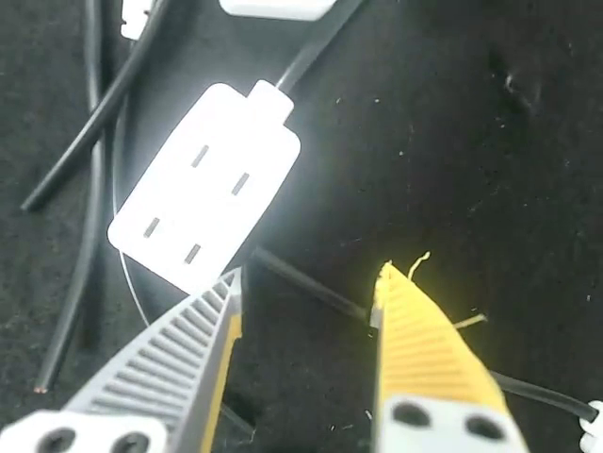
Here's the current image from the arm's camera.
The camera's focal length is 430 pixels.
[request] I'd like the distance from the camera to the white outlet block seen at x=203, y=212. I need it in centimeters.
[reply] 10.9
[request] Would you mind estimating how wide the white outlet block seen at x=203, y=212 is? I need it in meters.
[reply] 0.030
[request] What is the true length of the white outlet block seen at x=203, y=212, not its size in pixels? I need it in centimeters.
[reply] 5.8
